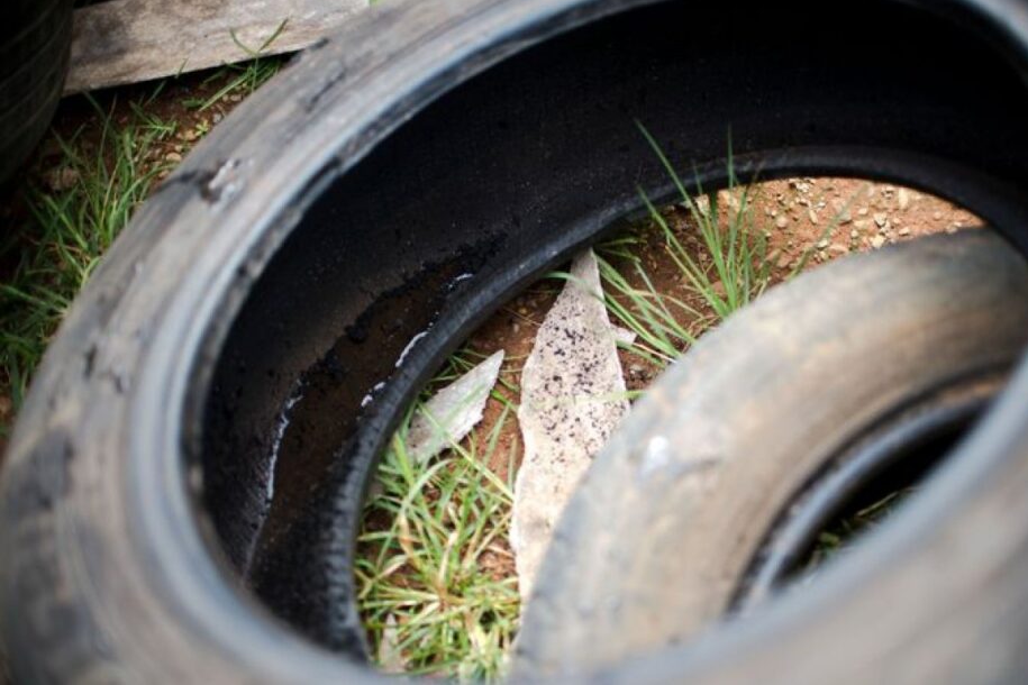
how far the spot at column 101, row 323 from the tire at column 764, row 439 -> Around 1.4 feet, point to point.
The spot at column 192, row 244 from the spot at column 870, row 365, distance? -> Approximately 1.4 feet.
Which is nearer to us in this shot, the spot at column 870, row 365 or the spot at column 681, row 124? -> Going with the spot at column 870, row 365.
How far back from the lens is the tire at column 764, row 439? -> The tire at column 764, row 439 sits about 4.1 feet away.
